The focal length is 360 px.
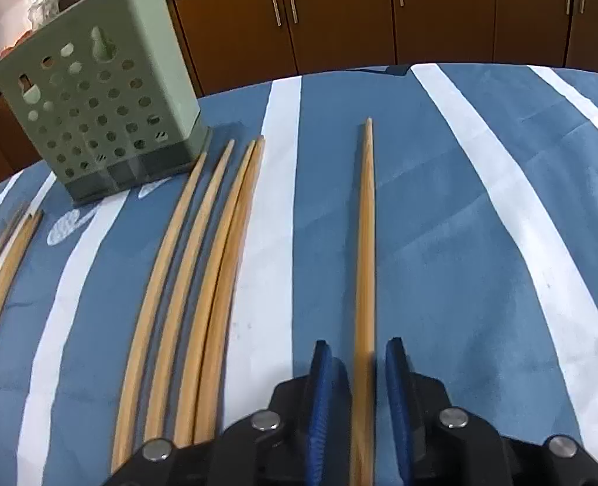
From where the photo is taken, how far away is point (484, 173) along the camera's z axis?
182mm

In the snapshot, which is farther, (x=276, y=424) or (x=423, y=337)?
(x=423, y=337)

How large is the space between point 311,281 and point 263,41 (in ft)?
4.165

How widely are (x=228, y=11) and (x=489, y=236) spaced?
4.212 ft

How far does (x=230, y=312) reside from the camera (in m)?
0.156

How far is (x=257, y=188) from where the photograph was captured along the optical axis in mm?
212

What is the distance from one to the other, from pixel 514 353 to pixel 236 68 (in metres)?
1.368

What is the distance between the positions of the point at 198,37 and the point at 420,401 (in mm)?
1383

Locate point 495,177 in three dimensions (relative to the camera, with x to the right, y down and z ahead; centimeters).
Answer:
(10.8, -3.8, 17.7)

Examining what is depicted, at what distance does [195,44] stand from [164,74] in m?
1.185

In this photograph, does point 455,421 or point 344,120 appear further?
point 344,120

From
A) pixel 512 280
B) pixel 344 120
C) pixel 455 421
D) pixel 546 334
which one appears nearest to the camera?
pixel 455 421

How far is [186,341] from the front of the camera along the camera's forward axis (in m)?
0.150

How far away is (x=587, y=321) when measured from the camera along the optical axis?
10.9 cm

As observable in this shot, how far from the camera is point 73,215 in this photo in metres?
0.255

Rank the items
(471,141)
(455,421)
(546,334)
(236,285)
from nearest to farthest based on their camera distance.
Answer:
(455,421), (546,334), (236,285), (471,141)

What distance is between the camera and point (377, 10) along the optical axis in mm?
1079

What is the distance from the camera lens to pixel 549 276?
0.421 feet

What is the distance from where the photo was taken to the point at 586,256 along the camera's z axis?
129 millimetres

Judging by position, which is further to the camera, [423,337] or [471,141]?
[471,141]

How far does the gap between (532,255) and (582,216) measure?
0.047m

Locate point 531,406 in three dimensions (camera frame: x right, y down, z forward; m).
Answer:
(0.079, 0.057, 0.096)

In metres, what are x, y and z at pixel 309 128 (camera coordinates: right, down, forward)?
(0.006, -0.082, 0.248)
